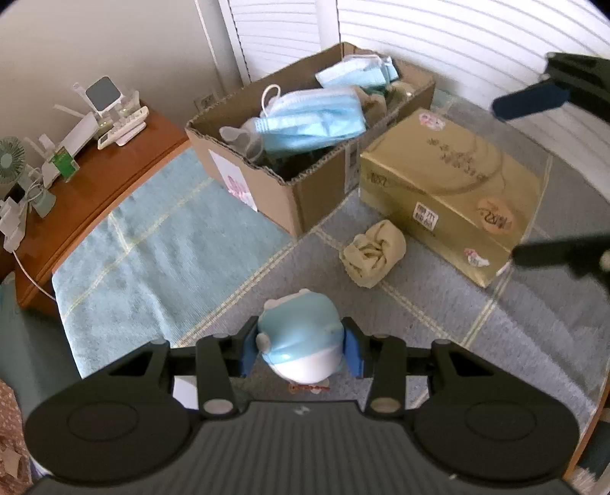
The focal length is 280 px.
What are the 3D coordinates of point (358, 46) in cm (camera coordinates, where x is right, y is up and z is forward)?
(9.8, 36.5, 38.9)

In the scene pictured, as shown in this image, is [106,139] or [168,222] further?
[106,139]

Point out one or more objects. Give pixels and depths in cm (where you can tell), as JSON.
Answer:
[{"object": "wooden side table", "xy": [95, 182], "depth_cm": 42.5}, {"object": "small fan", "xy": [12, 160]}, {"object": "soft blue-and-white plush toy", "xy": [299, 324], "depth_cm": 12.5}, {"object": "light blue blanket", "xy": [160, 243], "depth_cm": 25.4}, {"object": "grey blanket", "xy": [419, 342]}, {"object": "open cardboard box", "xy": [289, 190], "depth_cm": 17.7}]

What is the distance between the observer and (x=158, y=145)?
441mm

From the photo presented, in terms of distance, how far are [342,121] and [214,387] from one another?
0.187 meters

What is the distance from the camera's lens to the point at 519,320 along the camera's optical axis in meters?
0.172

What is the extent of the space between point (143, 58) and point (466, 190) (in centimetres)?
84.3

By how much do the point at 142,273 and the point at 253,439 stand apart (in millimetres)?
239

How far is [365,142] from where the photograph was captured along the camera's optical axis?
0.672 feet

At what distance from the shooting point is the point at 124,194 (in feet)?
1.002

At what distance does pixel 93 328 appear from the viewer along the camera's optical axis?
0.717 feet

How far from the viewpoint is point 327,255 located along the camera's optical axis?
22.4 centimetres

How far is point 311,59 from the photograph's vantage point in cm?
26.9

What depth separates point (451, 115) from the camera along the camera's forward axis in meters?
0.285

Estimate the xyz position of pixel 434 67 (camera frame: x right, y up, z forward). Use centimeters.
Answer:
(19.8, 28.2, 32.2)

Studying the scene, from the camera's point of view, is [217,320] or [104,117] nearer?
[217,320]

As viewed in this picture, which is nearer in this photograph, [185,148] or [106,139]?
[185,148]

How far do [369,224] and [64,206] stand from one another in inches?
22.39
